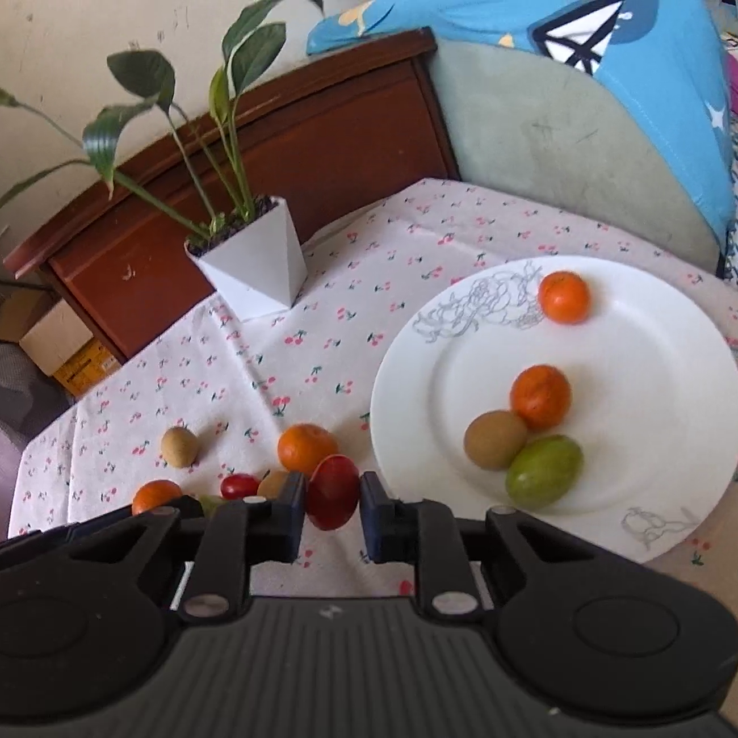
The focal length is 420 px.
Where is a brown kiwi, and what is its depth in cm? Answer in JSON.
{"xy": [495, 439], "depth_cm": 17.2}
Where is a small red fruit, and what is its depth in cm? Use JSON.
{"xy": [239, 486], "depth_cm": 23.0}
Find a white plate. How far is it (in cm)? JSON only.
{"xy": [675, 364], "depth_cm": 16.9}
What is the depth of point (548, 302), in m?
0.214
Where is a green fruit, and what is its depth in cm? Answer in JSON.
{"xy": [544, 472], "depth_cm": 15.1}
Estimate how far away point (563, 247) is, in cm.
27.2
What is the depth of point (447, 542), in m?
0.077
